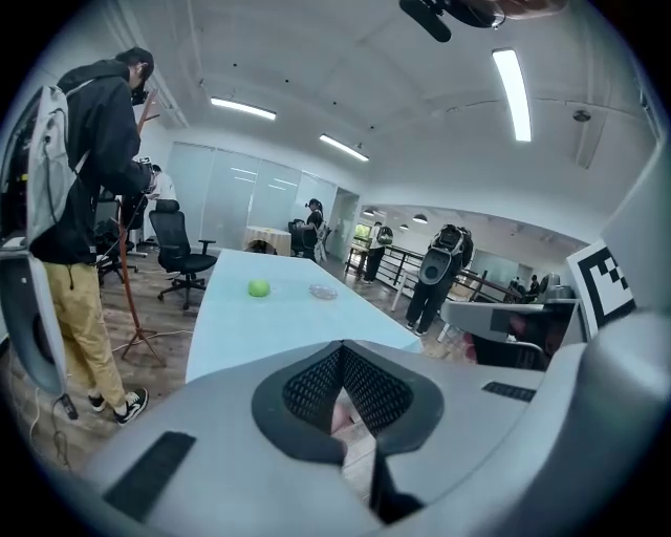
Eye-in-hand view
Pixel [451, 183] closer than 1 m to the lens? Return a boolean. False
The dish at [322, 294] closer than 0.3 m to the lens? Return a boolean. False
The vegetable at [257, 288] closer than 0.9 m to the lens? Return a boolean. True
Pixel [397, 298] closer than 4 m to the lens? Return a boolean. True
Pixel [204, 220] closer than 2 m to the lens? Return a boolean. False
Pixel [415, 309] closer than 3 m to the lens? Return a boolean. True
